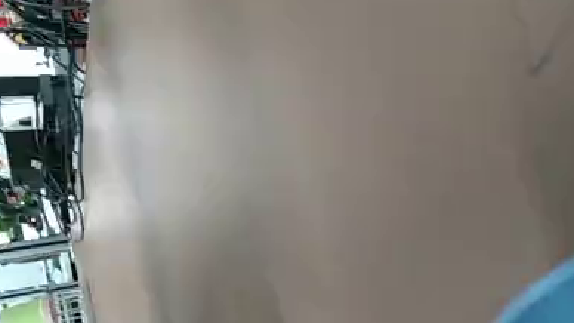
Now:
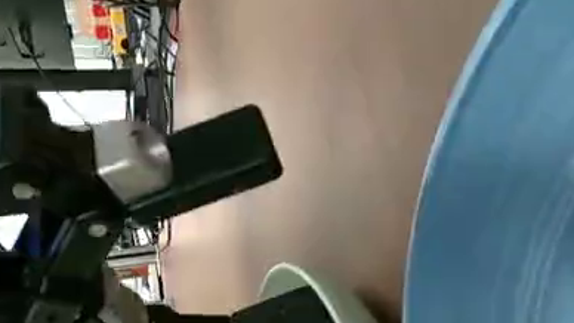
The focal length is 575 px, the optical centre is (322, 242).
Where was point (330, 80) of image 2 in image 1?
[195, 187]
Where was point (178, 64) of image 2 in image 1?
[86, 94]
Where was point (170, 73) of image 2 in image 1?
[78, 96]
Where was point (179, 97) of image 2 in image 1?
[88, 121]
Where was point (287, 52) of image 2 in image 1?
[170, 151]
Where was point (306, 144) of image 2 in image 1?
[184, 216]
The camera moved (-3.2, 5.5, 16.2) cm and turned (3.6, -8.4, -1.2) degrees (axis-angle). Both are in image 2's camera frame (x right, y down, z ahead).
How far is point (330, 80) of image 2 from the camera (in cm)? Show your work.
Match in image 1: (195, 187)
Lens distortion: small
With the camera's turn undone = (195, 187) rotated by (-3.6, 8.4, 1.2) degrees = (282, 222)
Disparity in y = 222 - 80 = 142 px
Pixels from centre = 222 - 242 = -20 px
Depth = (focal length * move down - pixels from centre * move ahead) / disparity = (575 * 5.5 - (-20) * 16.2) / 142 = (3162.5 - (-324)) / 142 = 3486.5 / 142 = 24.6 cm
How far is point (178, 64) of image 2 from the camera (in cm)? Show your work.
Match in image 1: (86, 94)
Lens distortion: small
With the camera's turn undone = (86, 94) rotated by (-3.6, 8.4, 1.2) degrees = (185, 134)
Disparity in y = 134 - 64 = 70 px
Pixels from centre = 134 - 242 = -108 px
Depth = (focal length * move down - pixels from centre * move ahead) / disparity = (575 * 5.5 - (-108) * 16.2) / 70 = (3162.5 - (-1749.6)) / 70 = 4912.1 / 70 = 70.2 cm
